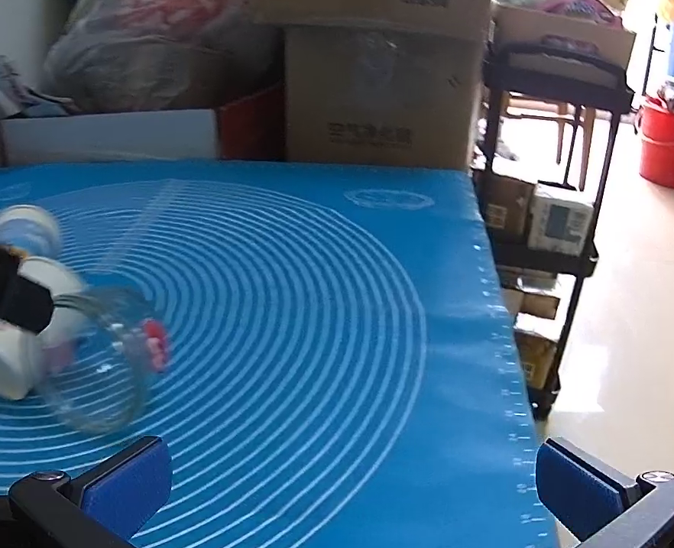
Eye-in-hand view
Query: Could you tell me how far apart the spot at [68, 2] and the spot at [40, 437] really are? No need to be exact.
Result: Somewhere around 34 in.
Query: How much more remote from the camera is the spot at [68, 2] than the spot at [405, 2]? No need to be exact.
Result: It's 12 in deeper.
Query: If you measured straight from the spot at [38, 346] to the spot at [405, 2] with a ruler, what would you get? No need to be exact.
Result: I get 19 in.
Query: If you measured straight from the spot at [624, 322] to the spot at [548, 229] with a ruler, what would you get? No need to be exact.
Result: Estimated: 24 in.
